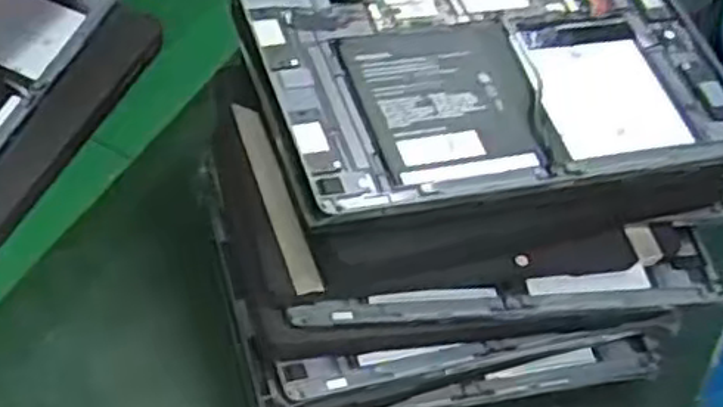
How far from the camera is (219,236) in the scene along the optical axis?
0.523 m

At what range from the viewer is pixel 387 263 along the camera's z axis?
1.482 ft

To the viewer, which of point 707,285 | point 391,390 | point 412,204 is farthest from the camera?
point 707,285

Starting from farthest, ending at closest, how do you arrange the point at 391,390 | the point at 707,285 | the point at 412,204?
the point at 707,285 > the point at 391,390 > the point at 412,204

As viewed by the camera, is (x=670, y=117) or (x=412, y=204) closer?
(x=412, y=204)

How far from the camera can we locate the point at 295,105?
428mm

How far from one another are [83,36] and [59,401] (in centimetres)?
28.5

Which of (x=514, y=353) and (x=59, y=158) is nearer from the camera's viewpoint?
(x=514, y=353)

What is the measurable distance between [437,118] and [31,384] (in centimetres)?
27.7

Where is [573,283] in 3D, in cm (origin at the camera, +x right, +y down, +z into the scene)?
(11.5, 4.7, 51.1)

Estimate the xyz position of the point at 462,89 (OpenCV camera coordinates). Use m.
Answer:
(0.048, -0.057, 0.468)

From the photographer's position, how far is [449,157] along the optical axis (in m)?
0.435

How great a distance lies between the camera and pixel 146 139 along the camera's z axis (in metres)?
0.606

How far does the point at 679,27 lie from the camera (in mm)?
555

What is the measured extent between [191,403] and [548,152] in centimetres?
24.0

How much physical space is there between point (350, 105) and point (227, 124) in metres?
0.092

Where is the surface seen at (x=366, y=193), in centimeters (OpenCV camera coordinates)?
(0.1, -0.4, 41.2)

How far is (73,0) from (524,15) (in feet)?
1.099

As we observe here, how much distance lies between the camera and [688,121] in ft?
1.668

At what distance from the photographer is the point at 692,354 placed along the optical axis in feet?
1.935

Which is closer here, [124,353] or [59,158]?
[124,353]

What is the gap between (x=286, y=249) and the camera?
45.6 cm

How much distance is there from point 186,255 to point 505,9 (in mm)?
232
